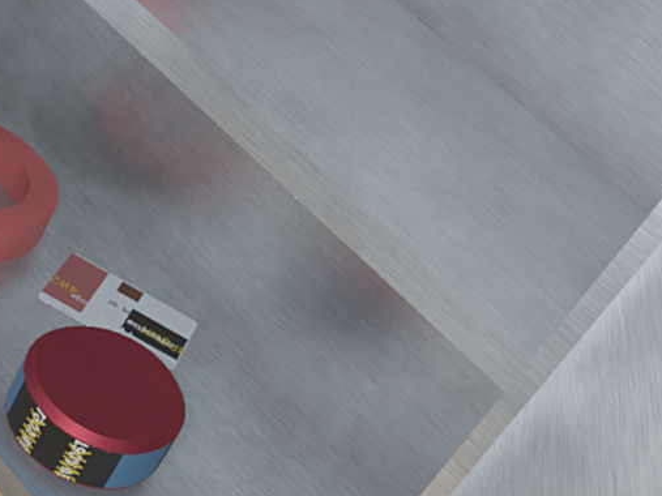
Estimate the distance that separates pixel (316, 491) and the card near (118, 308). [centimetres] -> About 15.6 centimeters.
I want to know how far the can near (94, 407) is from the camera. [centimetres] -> About 56.6 centimeters.
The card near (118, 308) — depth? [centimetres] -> About 68.8 centimeters.
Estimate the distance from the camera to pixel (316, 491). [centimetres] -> About 65.4 centimeters.
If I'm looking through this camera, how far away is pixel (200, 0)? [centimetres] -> About 49.1 centimeters.
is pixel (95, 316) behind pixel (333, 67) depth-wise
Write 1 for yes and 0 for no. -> 1
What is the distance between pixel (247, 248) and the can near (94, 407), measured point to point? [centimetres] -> About 16.6 centimeters.
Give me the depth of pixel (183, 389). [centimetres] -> About 66.4 centimeters.
